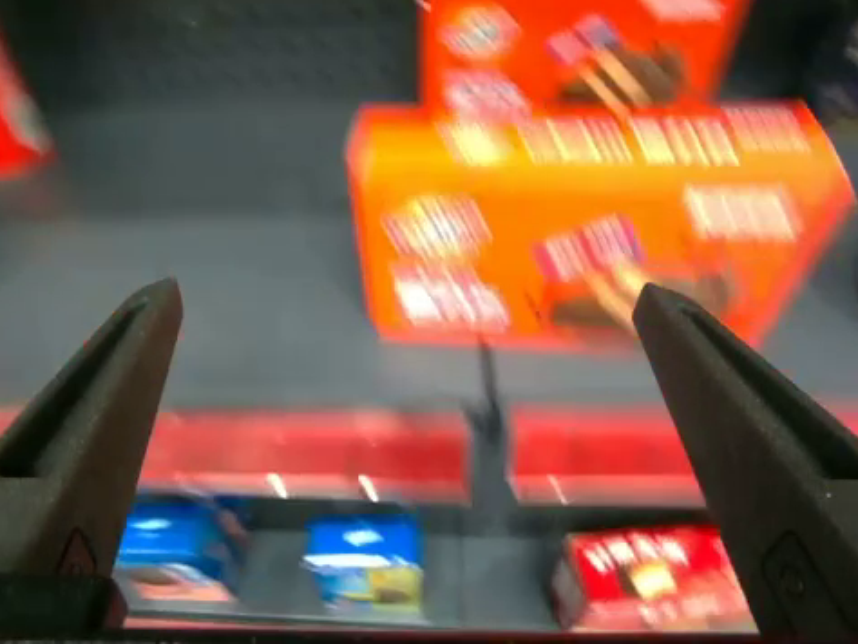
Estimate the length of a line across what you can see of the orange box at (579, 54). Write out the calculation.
Real size ≈ 19.3 cm
Opposite edges: (422, 54), (726, 54)
Size in pixels = 726 − 422 = 304 px
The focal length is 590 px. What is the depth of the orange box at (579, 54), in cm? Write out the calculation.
Depth = focal length × real size / size in pixels = 590 × 19.3 / 304 = 37.5 cm
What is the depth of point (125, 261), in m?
0.357
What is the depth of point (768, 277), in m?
0.231
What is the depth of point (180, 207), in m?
0.384
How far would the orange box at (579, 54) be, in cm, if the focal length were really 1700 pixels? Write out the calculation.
Depth = focal length × real size / size in pixels = 1700 × 19.3 / 304 = 107.9 cm
